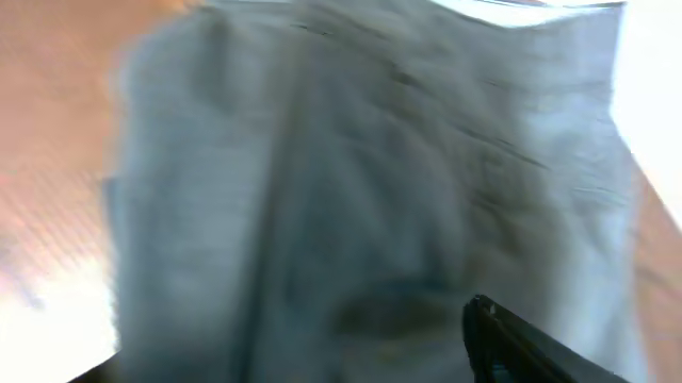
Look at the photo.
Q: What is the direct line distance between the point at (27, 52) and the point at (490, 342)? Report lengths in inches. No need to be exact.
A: 13
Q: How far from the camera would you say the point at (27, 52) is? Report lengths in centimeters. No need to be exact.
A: 23
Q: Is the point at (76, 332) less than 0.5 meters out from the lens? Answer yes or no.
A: yes
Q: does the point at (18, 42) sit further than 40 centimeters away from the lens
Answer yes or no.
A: no
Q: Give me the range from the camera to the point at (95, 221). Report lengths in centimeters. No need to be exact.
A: 23
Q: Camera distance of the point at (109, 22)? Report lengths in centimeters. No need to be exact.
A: 25
